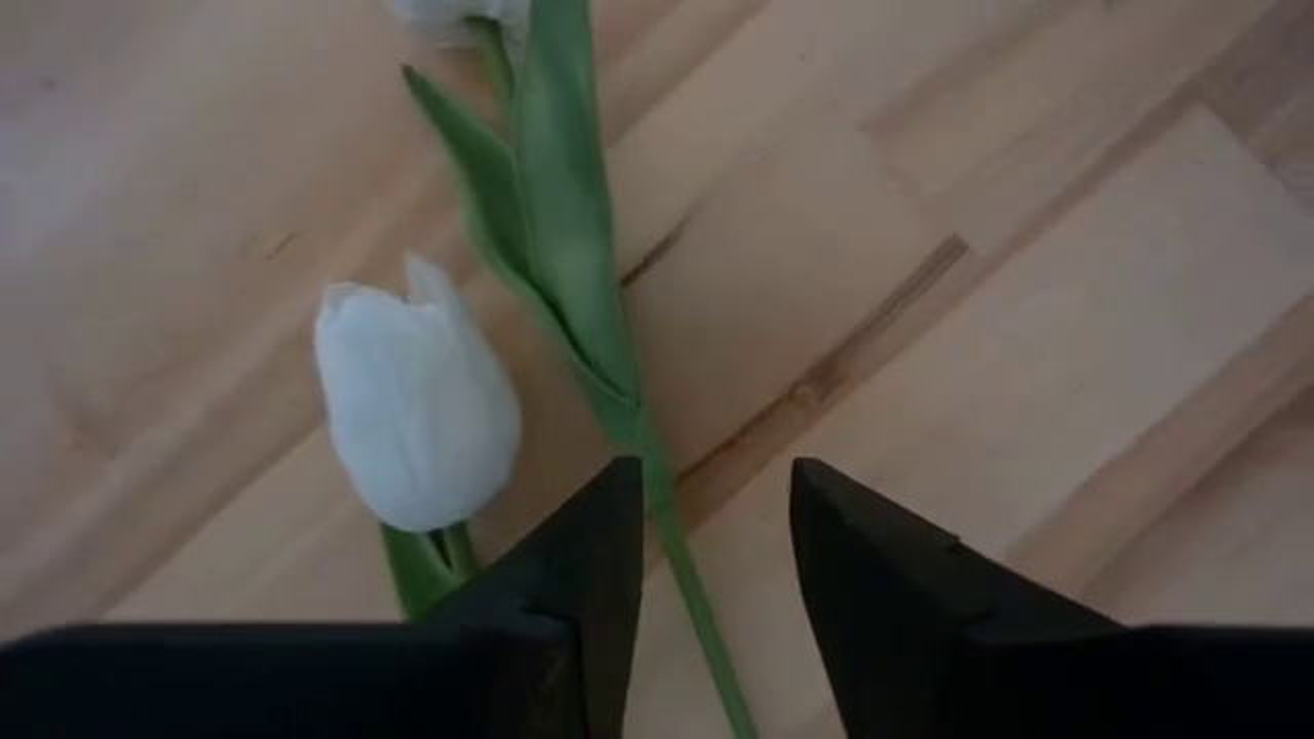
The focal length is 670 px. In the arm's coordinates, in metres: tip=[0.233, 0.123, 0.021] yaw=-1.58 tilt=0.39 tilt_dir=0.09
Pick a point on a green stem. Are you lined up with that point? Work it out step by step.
Green stem: pixel (688, 586)
Spot straight below the gripper: (716, 475)
Error right in the image ≈ -0.006 m
Error up in the image ≈ -0.022 m
Image right, in the arm's axes = (cos(yaw), sin(yaw)) = (cos(-1.58), sin(-1.58)) = (-0.009, -1.000)
Image up, in the arm's axes = (-sin(yaw), cos(yaw)) = (1.000, -0.009)
Move = error right * image right + error up * image up = -0.006 * (-0.009, -1.000) + (-0.022) * (1.000, -0.009) = (-0.022, 0.006) m
Target = tip + move = (0.233, 0.123) + (-0.022, 0.006) = (0.211, 0.129) m
Distance to move = sqrt((-0.022)^2 + 0.006^2) = 0.023 m
Lined up (within 0.02 m)? 0.023 >= 0.02, so no
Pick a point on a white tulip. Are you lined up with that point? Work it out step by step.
White tulip: pixel (417, 401)
Spot straight below the gripper: (716, 475)
Error right in the image ≈ -0.053 m
Error up in the image ≈ 0.015 m
Image right, in the arm's axes = (cos(yaw), sin(yaw)) = (cos(-1.58), sin(-1.58)) = (-0.009, -1.000)
Image up, in the arm's axes = (-sin(yaw), cos(yaw)) = (1.000, -0.009)
Move = error right * image right + error up * image up = -0.053 * (-0.009, -1.000) + 0.015 * (1.000, -0.009) = (0.015, 0.053) m
Target = tip + move = (0.233, 0.123) + (0.015, 0.053) = (0.248, 0.176) m
Distance to move = sqrt(0.015^2 + 0.053^2) = 0.055 m
Lined up (within 0.02 m)? 0.055 >= 0.02, so no
